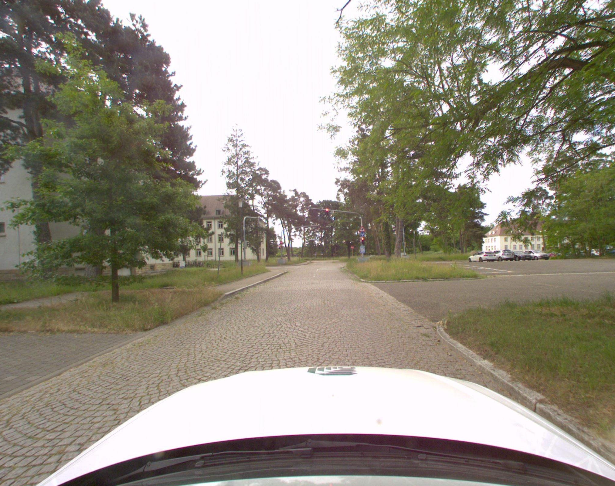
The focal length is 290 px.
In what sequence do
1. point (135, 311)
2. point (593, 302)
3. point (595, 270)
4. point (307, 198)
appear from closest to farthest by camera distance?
point (593, 302) < point (135, 311) < point (595, 270) < point (307, 198)

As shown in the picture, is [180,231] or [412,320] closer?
[412,320]

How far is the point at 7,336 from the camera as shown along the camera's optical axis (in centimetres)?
667

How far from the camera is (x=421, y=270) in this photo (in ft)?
56.6

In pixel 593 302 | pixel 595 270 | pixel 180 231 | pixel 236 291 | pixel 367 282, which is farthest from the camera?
pixel 595 270

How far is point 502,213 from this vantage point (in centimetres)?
684

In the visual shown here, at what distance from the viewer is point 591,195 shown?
30496 mm

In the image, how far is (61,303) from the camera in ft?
34.0

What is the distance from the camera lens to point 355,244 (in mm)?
63954

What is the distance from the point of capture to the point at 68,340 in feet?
21.1

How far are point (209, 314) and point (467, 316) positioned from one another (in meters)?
6.65

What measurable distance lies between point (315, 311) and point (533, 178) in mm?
5875

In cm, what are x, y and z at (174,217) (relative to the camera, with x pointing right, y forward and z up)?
(-404, 939, 75)

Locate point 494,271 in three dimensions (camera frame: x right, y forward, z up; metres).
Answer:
(13.03, 19.55, -1.94)

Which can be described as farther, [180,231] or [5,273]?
[5,273]

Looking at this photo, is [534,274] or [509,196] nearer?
[509,196]

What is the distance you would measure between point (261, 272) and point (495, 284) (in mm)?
18349

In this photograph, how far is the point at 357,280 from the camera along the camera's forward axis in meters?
18.2

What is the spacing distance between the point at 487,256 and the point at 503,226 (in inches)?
1384

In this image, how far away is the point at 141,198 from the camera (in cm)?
1020

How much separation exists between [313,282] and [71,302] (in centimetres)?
1026

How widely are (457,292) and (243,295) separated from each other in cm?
831

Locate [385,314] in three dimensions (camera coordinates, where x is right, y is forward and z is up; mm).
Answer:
(2008, 7293, -1812)
